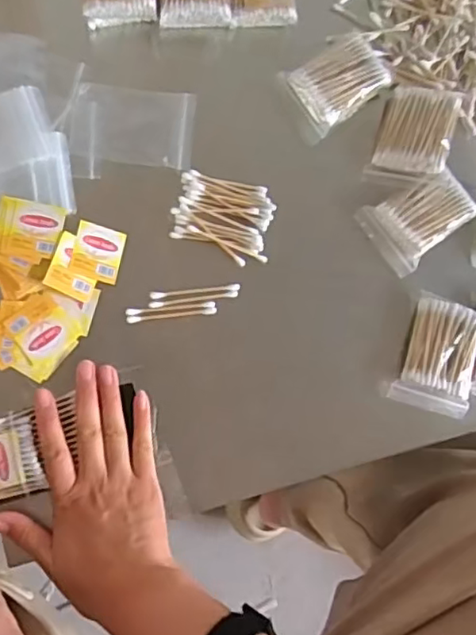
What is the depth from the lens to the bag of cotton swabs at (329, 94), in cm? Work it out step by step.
Edges: (287, 91), (378, 32)
Actual size parallel to the image plane ~ 9.4 cm
Size in the image = sqrt((378 - 287)**2 + (91 - 32)**2) = 108 px
Focal length ~ 610 px
Distance = focal length * actual size / size in the image = 610 * 9.4 / 108 = 53.1 cm
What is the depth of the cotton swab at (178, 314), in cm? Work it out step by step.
Edges: (126, 321), (217, 308)
Actual size parallel to the image plane ~ 7.3 cm
Size in the image = sqrt((217 - 126)**2 + (321 - 308)**2) = 92 px
Distance = focal length * actual size / size in the image = 610 * 7.3 / 92 = 48.4 cm
